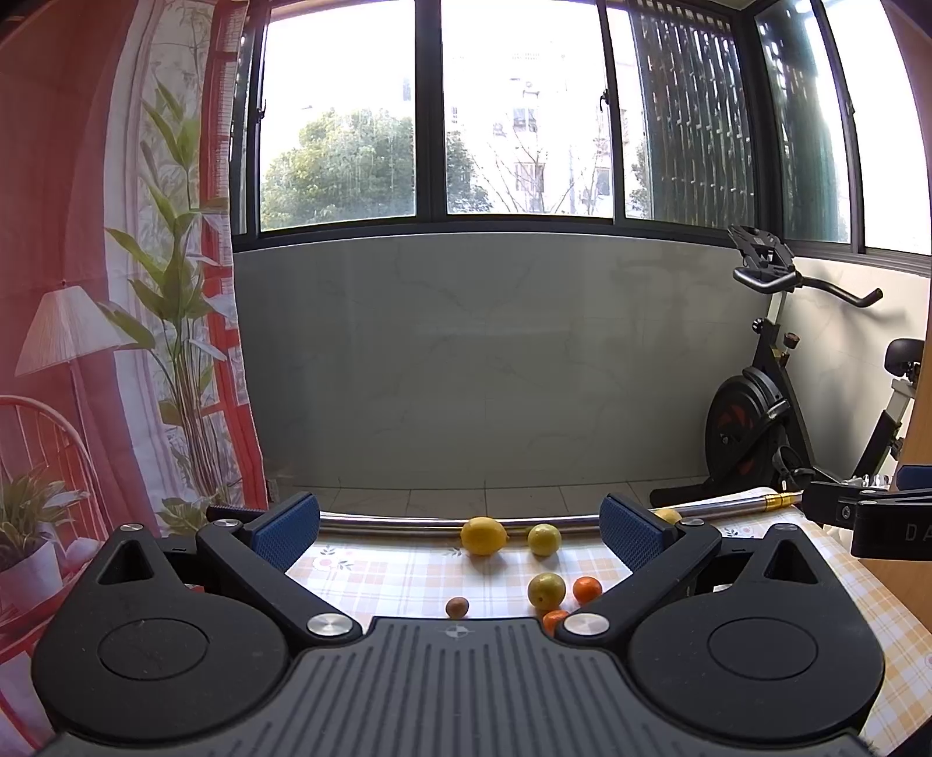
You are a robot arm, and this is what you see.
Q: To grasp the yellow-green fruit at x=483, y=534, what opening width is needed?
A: roughly 6 cm
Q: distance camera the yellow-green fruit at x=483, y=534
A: Looks like 57 cm.
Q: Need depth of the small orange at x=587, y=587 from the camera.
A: The camera is 47 cm from the small orange at x=587, y=587.
